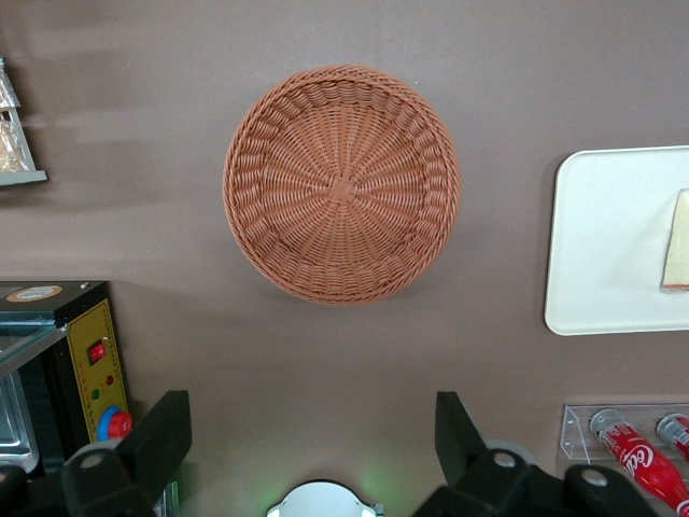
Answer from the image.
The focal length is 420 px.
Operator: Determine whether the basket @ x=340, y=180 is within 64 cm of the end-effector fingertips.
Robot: yes
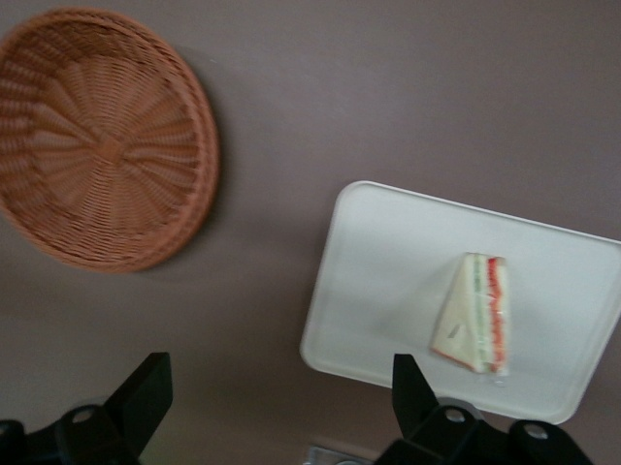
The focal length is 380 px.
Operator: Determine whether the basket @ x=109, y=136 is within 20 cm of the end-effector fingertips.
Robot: no
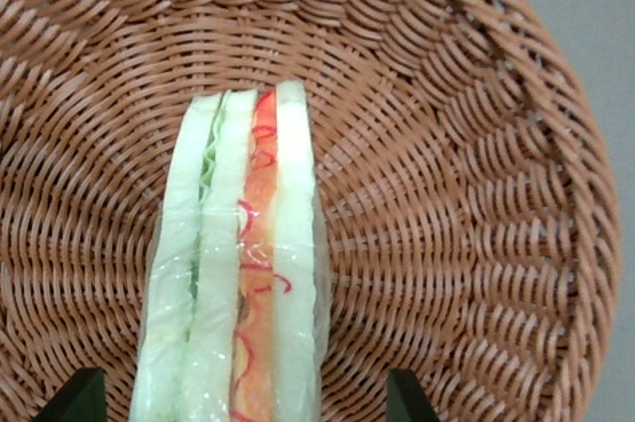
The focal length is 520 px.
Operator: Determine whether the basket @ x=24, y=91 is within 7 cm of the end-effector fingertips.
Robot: no
